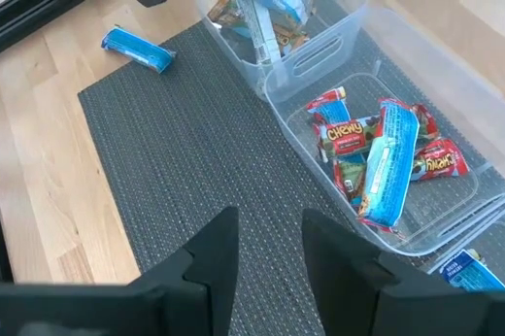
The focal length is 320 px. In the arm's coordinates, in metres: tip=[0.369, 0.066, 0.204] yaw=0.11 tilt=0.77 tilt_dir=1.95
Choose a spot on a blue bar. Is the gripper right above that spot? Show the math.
Blue bar: pixel (469, 274)
Spot straight below the gripper: (306, 274)
Offset right in the picture ≈ 0.135 m
Offset up in the picture ≈ -0.003 m
Picture right, in the arm's axes = (cos(yaw), sin(yaw)) = (cos(0.11), sin(0.11)) = (0.994, 0.110)
Picture up, in the arm's axes = (-sin(yaw), cos(yaw)) = (-0.110, 0.994)
Move = offset right * picture right + offset up * picture up = 0.135 * (0.994, 0.110) + (-0.003) * (-0.110, 0.994) = (0.135, 0.012) m
Goal = tip + move = (0.369, 0.066) + (0.135, 0.012) = (0.504, 0.078) m
Distance to move = sqrt(0.135^2 + 0.012^2) = 0.136 m
Lined up (within 0.02 m)? 0.136 >= 0.02, so no
